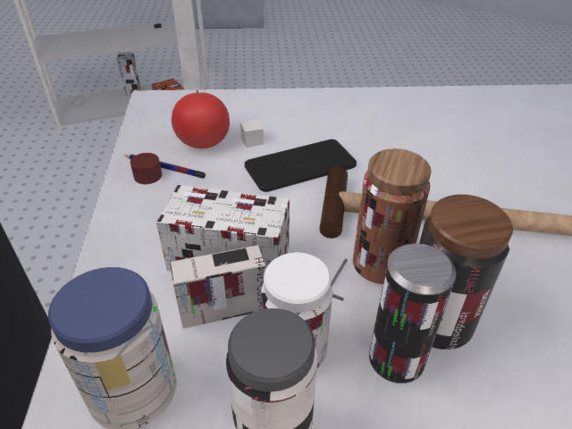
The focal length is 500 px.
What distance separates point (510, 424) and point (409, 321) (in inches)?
5.58

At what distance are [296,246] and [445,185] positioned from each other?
0.237 metres

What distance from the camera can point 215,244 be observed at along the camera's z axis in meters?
0.514

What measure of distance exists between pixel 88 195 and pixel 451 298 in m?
1.762

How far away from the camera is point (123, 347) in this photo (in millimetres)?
356

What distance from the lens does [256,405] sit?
1.083ft

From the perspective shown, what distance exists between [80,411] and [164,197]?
0.945ft

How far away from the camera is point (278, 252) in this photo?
19.87 inches

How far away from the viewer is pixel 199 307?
485mm

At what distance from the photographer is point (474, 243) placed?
38.8cm

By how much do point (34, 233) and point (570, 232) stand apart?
1.702m

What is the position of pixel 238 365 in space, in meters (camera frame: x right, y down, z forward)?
(-0.030, 0.096, 0.321)

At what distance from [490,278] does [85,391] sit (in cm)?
33.2

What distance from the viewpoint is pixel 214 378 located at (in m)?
0.459

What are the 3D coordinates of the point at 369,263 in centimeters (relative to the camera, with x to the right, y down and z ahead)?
(8.8, 5.1, 52.2)

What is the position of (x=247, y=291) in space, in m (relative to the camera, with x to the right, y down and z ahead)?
(-0.038, 0.075, 0.489)

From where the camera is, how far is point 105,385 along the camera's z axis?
371mm

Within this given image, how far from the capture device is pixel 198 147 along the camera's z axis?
710 millimetres
